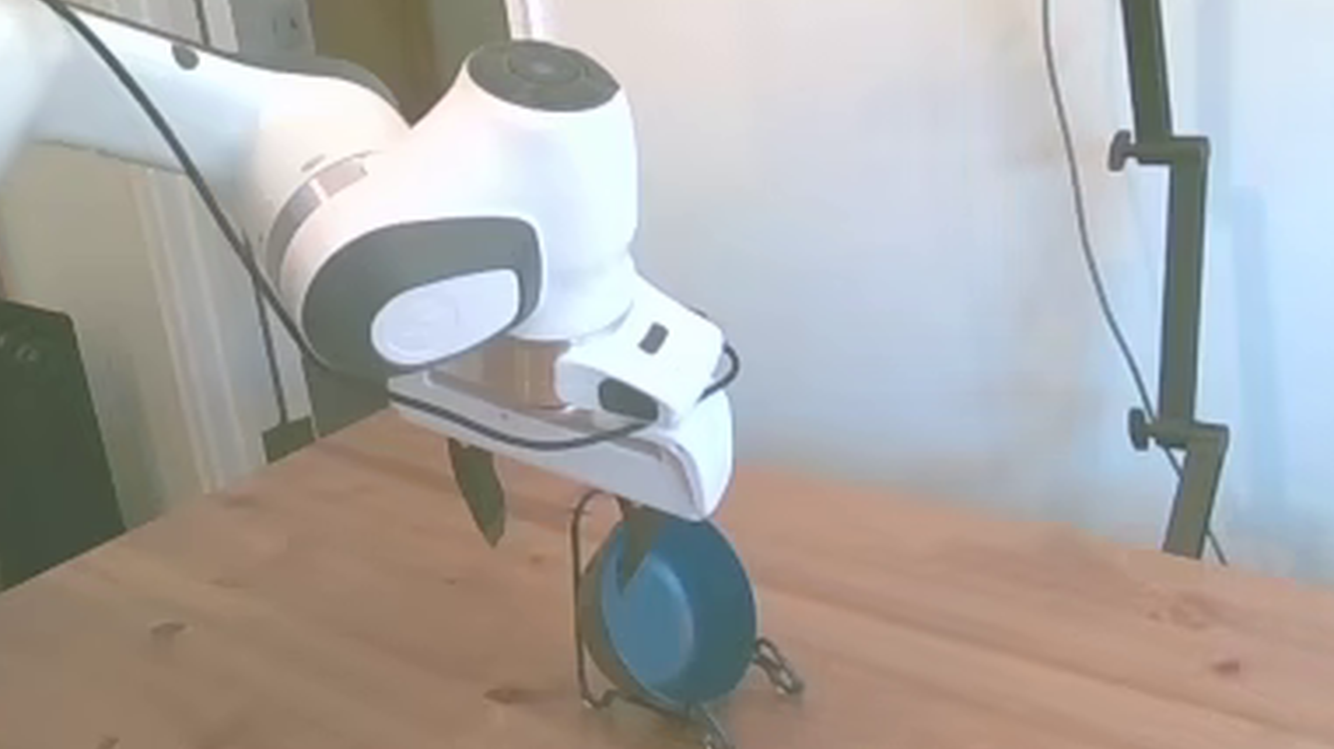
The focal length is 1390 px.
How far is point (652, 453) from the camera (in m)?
0.723
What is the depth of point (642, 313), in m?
0.708
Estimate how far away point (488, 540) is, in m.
0.841
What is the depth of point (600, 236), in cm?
64.3
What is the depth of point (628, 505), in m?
0.765
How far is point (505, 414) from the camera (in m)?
0.753
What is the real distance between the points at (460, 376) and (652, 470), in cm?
11.7
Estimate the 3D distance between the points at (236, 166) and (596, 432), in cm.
23.1
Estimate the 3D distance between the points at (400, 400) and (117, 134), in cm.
23.9
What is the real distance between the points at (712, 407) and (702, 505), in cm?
5.4
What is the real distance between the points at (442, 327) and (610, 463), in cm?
16.8
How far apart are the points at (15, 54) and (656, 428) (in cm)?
34.9
